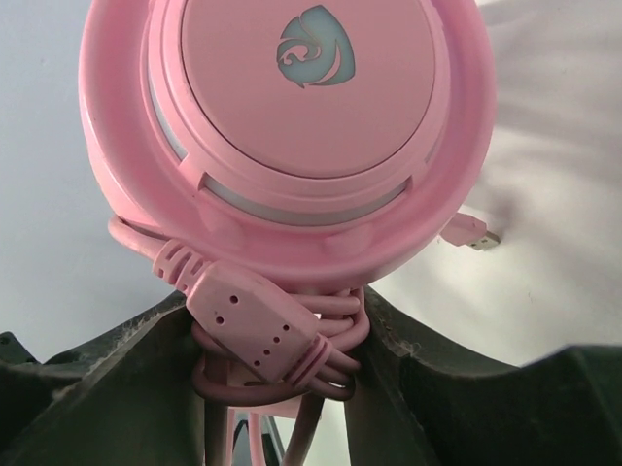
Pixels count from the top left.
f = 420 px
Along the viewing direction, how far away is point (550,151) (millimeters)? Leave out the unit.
172
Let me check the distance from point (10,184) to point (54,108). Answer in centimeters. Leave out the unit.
11.6
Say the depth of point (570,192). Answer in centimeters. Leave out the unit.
16.3
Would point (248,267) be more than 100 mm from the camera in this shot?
No.
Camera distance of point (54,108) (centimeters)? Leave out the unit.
49.5
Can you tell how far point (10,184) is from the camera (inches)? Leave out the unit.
20.0
